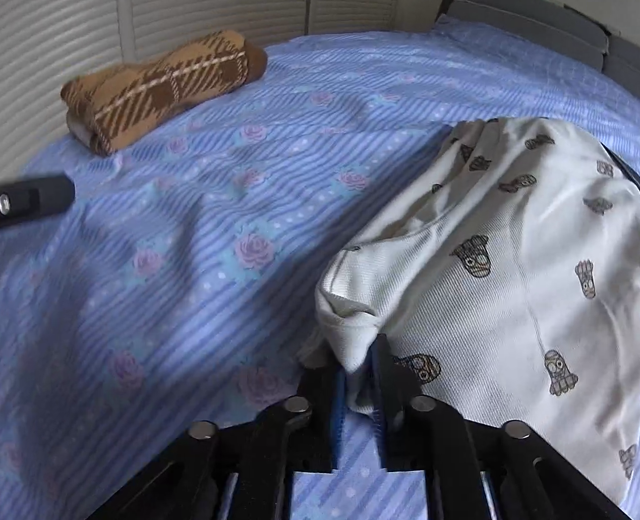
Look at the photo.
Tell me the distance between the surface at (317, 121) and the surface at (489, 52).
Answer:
Close to 1.013 meters.
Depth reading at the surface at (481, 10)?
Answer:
It's roughly 1.086 meters from the lens.
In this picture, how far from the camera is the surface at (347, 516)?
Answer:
Looks like 0.083 meters.
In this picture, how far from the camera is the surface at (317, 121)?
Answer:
The camera is 0.254 meters from the surface at (317, 121).
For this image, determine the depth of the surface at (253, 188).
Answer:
Its depth is about 0.193 meters.
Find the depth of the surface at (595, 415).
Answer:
0.086 meters from the camera.
